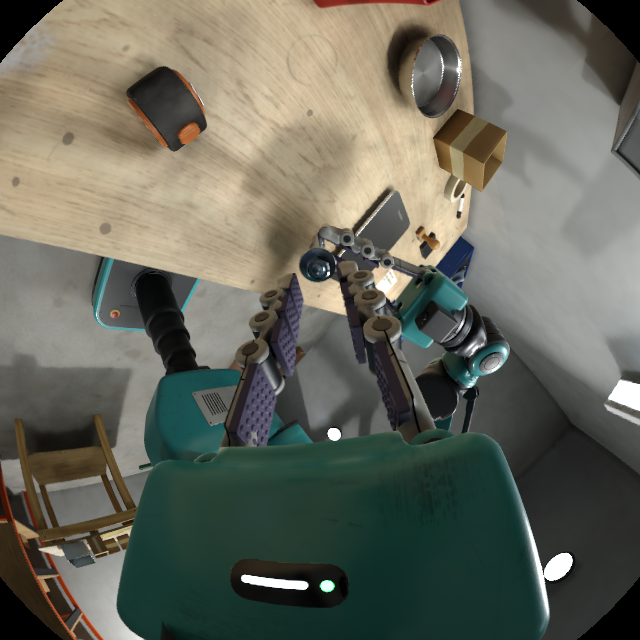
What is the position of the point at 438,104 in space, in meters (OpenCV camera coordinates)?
(0.199, -0.361, 0.268)

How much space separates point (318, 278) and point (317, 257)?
16mm

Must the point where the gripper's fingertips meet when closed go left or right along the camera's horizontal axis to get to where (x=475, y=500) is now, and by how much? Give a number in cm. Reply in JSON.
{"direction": "right", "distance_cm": 2.5}

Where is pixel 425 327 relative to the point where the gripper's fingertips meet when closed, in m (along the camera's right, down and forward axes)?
(0.109, 0.022, 0.089)

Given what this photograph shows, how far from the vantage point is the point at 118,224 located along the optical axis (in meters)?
0.169

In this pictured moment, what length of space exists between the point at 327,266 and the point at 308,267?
0.046 ft

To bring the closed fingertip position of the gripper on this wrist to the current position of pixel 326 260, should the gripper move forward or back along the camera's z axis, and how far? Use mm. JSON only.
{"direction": "forward", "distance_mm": 30}

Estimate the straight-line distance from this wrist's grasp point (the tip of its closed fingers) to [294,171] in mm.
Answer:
210

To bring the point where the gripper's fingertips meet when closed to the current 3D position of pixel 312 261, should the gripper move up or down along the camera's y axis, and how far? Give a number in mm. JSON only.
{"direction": "up", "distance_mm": 28}

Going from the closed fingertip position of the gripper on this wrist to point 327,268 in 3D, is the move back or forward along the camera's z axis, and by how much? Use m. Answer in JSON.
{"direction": "forward", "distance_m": 0.029}

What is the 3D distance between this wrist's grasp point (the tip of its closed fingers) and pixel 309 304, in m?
0.390

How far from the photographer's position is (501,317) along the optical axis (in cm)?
169.4

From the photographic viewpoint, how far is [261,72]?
14.5 centimetres

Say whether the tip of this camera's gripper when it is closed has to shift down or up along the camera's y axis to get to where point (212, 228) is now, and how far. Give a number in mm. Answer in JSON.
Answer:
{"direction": "up", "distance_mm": 91}

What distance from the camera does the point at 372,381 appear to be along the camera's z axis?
292.4cm

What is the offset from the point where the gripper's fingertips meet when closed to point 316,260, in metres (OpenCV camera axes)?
(-0.002, -0.028, 0.026)

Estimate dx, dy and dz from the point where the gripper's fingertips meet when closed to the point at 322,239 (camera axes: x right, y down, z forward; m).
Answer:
(0.003, -0.064, 0.084)

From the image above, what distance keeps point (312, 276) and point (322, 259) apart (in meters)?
0.015

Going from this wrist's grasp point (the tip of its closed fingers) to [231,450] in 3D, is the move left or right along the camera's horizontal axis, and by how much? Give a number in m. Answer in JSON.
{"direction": "left", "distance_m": 0.021}

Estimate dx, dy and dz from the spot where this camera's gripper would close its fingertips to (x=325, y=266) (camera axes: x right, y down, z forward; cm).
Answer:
(0.4, -2.5, 2.8)
